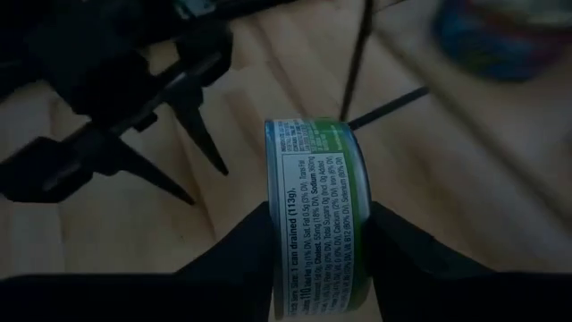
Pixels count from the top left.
**The point at (194, 234) — depth? Tell me briefly.**
The range from the camera to the point at (194, 234) is 11.0 in.

**How far back from the lens is the green-labelled tin near (318, 215)? Tell me briefly.**
The green-labelled tin near (318, 215) has a depth from the camera of 3.5 in.

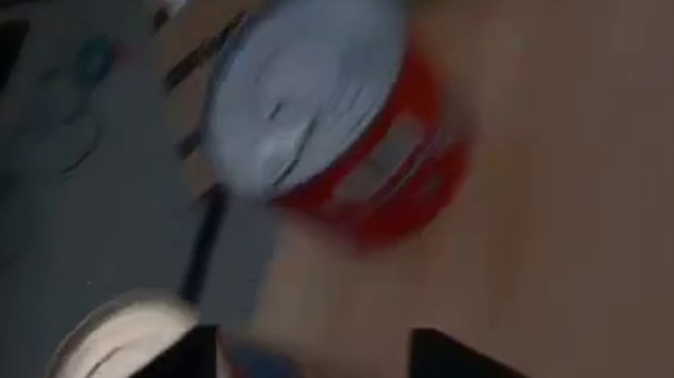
**The point at (583, 75) — depth? Tell me briefly.**
The range from the camera to the point at (583, 75) is 9.4 in.

**How far back from the lens is the point at (491, 0)? Tell me briefly.**
The point at (491, 0) has a depth from the camera of 10.7 in.

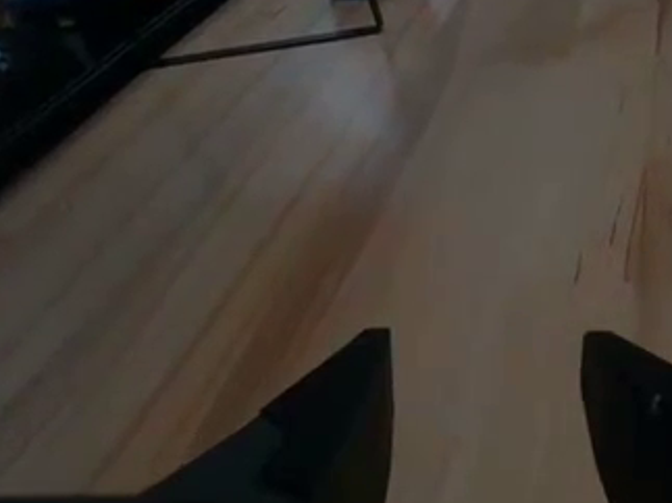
**The point at (508, 358) — depth? Tell me briefly.**
The range from the camera to the point at (508, 358) is 8.3 in.

**How far back from the lens is the point at (419, 7)? Tell me briefly.**
The point at (419, 7) has a depth from the camera of 18.8 in.

